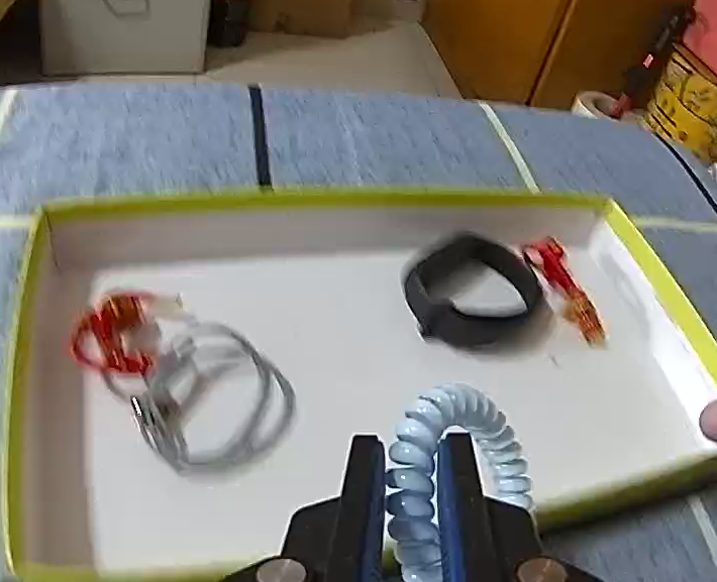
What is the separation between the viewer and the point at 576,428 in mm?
240

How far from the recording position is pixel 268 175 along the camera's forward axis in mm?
315

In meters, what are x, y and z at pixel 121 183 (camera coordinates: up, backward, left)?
(0.053, -0.291, 0.118)

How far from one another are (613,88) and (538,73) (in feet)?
0.52

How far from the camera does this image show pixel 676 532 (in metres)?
0.21

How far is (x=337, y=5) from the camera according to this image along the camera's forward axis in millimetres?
1510

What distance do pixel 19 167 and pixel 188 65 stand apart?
1.15m

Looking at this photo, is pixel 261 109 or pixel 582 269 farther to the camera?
pixel 261 109

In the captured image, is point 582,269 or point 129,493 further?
point 582,269

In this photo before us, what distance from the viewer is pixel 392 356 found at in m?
0.25

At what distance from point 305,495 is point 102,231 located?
13.5 cm

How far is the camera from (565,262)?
312 mm

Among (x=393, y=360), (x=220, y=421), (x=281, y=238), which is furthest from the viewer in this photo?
(x=281, y=238)

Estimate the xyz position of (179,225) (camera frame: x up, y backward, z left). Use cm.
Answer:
(2.7, -25.2, 7.5)

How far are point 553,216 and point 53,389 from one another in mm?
245

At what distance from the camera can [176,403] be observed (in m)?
0.21

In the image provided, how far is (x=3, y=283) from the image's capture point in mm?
235

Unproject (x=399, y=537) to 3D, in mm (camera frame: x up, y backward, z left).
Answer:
(-50, -120, -8)

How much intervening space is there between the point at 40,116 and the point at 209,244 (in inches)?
6.11

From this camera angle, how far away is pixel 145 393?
0.20 m

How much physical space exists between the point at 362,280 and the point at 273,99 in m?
0.15

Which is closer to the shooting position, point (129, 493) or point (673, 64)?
point (129, 493)

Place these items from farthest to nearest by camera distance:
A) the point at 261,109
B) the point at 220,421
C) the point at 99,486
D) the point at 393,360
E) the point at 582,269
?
the point at 261,109
the point at 582,269
the point at 393,360
the point at 220,421
the point at 99,486
